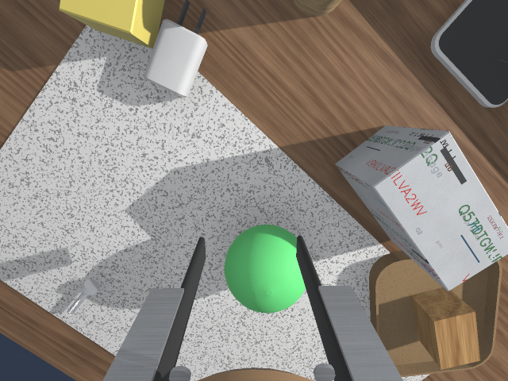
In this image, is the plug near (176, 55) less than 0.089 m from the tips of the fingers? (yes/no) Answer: No.
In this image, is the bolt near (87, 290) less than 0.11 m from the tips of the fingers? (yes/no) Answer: No.
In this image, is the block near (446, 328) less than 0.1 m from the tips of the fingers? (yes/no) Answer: No.
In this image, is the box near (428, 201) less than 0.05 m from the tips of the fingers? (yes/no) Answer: No.
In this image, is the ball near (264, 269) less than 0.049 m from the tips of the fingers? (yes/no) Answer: Yes.
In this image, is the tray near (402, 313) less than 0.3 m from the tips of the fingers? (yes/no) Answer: Yes.
